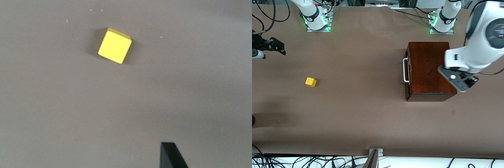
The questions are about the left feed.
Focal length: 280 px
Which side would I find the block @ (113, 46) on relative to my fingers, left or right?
right

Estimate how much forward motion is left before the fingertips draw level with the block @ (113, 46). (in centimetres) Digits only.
38.9

